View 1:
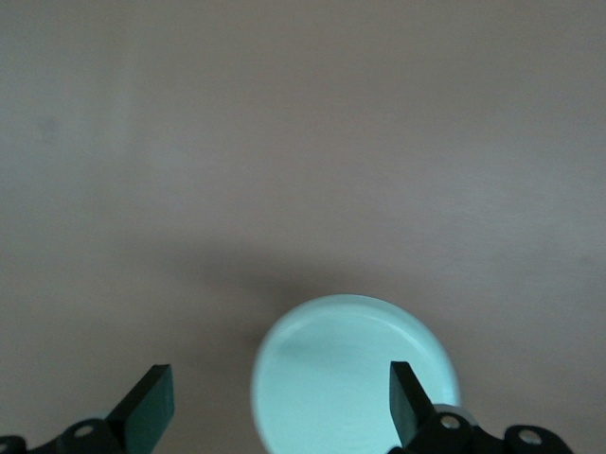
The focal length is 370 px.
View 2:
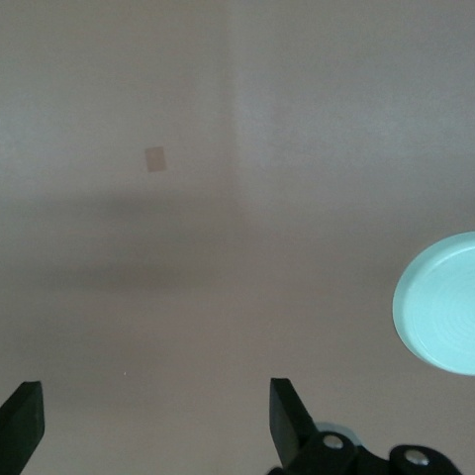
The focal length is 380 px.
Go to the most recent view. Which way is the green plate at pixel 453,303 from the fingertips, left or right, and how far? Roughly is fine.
My estimate is 0.33 metres right.
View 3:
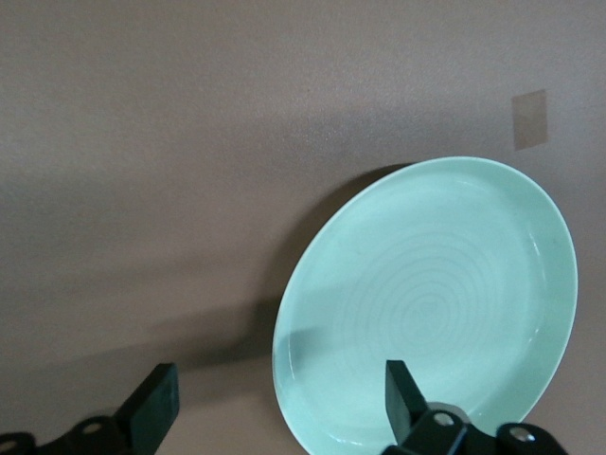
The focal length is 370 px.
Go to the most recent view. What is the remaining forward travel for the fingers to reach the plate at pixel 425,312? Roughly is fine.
0.04 metres along the approach axis.
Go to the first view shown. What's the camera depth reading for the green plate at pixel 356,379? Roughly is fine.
It's about 0.30 metres away.
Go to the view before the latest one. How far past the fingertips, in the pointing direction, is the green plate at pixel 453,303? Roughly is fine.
It's 0.28 metres.
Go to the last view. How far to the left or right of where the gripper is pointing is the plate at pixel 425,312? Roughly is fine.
Probably 0.08 metres right.
